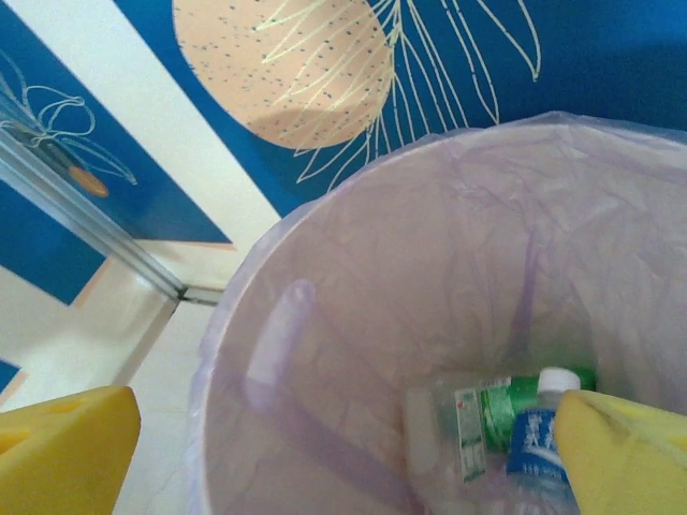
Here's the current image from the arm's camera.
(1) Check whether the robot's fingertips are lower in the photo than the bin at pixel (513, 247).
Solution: Yes.
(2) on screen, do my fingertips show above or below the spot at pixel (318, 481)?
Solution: In the picture, the fingertips are above the spot at pixel (318, 481).
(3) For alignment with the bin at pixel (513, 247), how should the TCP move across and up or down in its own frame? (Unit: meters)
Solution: Move 0.120 meters right and 0.057 meters down.
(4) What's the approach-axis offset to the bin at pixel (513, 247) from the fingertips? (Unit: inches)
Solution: The bin at pixel (513, 247) is 8.1 inches ahead.
